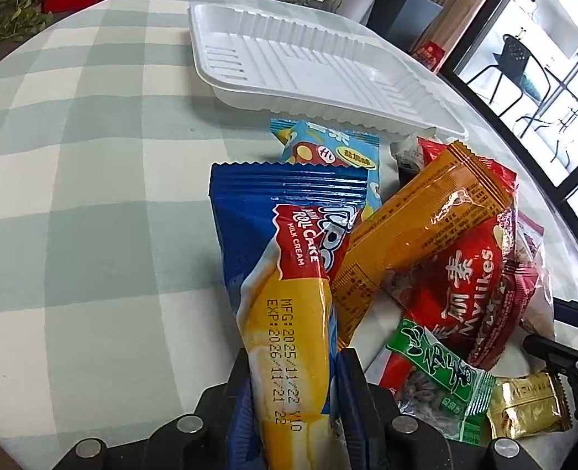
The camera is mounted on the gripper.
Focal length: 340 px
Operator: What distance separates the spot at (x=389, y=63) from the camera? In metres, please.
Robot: About 0.408 m.
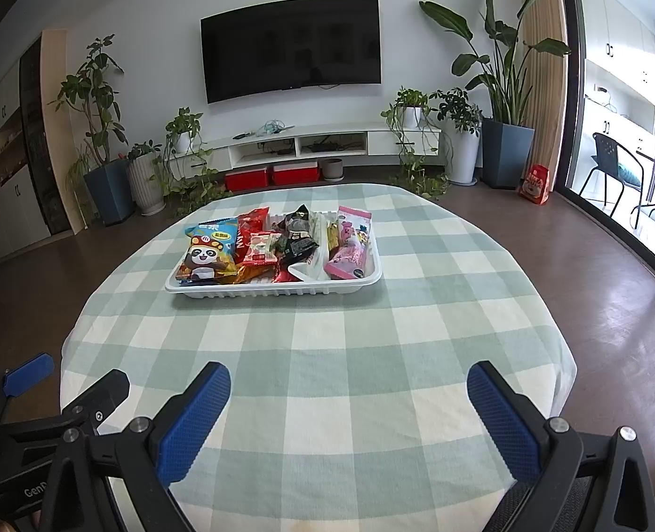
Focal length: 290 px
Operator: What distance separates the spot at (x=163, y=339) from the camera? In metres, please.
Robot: About 0.292 m.
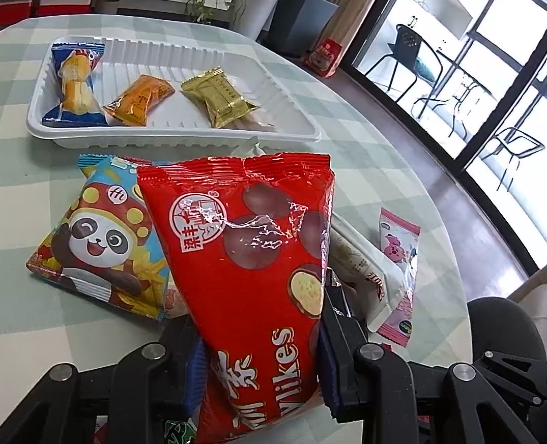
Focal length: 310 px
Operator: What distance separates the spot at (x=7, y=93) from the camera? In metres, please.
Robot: About 0.205 m.
